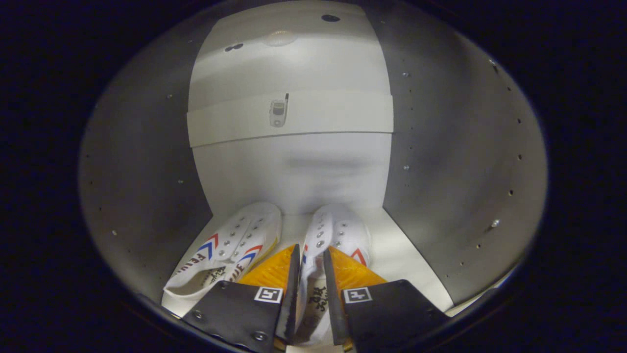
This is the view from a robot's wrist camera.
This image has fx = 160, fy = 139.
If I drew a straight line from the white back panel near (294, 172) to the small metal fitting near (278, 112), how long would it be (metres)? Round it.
~0.11 m
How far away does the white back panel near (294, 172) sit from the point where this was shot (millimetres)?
~249 mm
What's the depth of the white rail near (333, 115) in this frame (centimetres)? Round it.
~21 cm
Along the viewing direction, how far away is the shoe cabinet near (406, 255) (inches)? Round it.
~7 in
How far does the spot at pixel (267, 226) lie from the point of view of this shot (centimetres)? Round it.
~20 cm
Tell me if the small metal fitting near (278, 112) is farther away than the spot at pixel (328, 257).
yep
